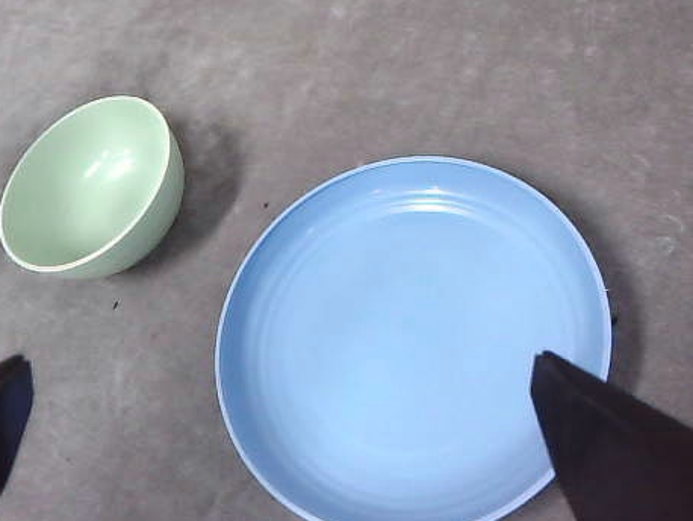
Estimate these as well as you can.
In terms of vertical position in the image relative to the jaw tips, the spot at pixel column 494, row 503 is further down.
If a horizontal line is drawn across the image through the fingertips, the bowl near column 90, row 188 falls above it.
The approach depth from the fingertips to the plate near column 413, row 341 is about 20.0 centimeters.
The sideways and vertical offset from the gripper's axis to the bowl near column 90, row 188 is 14.2 centimeters left and 9.5 centimeters down.
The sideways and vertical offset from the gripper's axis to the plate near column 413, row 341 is 6.8 centimeters right and 11.8 centimeters down.
